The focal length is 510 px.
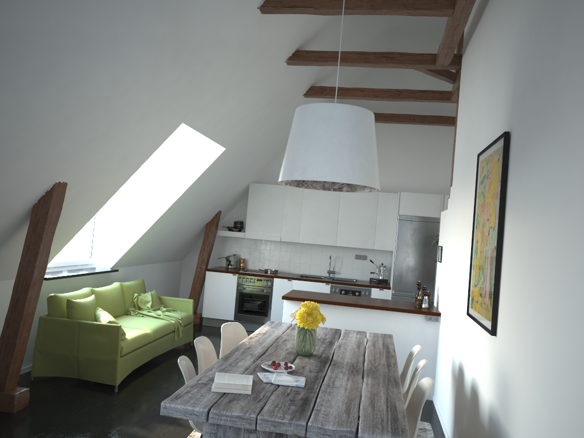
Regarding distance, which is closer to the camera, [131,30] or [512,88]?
[512,88]

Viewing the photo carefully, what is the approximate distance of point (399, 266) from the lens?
7564 mm

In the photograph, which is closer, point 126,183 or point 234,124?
point 234,124

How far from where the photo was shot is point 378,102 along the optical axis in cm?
849

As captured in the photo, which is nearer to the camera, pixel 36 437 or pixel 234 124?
pixel 36 437

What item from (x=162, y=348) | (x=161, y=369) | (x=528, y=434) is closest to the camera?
(x=528, y=434)

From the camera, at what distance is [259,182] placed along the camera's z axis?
28.8ft

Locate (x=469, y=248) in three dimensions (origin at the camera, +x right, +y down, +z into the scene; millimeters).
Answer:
(1385, 234, 3957)

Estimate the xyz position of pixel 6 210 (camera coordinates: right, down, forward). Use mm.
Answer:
(-2171, -63, 3847)

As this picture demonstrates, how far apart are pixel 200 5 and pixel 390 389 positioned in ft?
9.60

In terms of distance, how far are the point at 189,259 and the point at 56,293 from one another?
11.6 feet

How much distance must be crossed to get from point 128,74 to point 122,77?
51mm

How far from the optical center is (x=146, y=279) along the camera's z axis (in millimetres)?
7575

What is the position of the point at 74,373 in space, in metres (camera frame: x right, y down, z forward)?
(-2.09, 1.48, 4.85)

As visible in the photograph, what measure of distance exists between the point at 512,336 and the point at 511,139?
112 cm

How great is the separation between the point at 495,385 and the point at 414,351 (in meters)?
1.29

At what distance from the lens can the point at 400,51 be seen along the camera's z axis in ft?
27.5

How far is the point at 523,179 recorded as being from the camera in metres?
2.60

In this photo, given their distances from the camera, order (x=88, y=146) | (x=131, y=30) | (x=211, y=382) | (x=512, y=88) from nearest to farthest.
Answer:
(x=211, y=382)
(x=512, y=88)
(x=131, y=30)
(x=88, y=146)

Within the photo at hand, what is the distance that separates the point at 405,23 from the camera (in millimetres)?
7320

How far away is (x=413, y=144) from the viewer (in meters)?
8.36

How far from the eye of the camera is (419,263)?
7517 millimetres

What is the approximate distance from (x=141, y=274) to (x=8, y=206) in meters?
3.71
